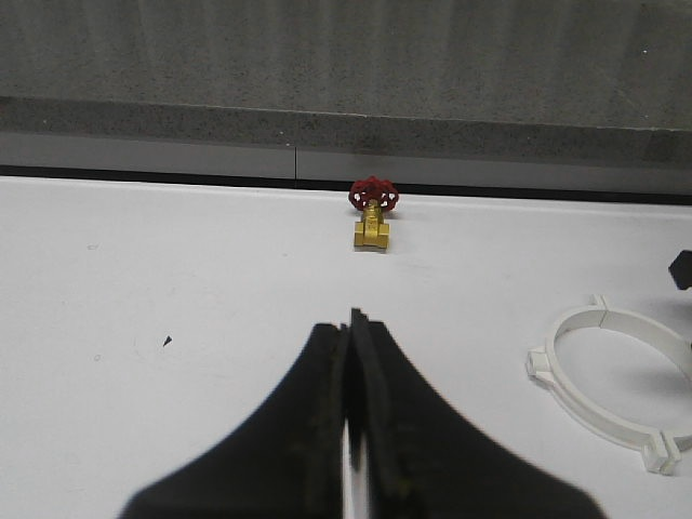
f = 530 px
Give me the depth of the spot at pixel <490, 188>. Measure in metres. About 0.614 m.
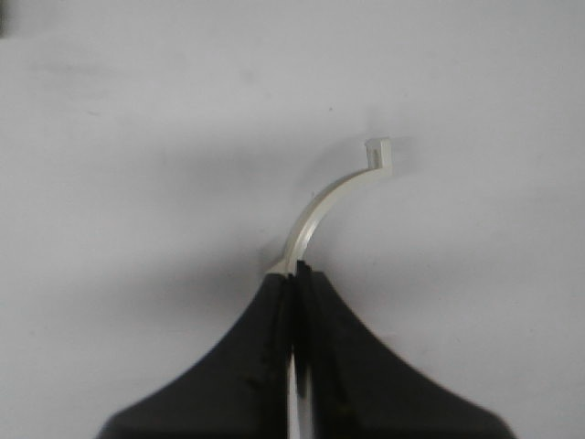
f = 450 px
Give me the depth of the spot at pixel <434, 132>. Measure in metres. About 0.256 m.
